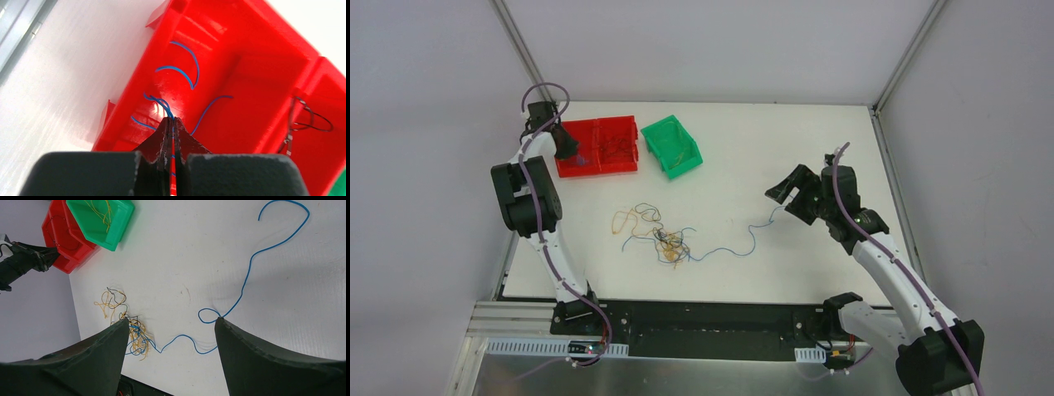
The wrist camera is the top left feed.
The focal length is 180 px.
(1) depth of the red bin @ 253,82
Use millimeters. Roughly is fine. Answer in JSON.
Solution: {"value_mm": 171}
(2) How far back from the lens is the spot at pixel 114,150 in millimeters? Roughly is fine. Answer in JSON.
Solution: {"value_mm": 107}
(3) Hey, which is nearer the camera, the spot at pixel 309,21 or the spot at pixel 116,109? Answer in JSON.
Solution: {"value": "spot at pixel 116,109"}
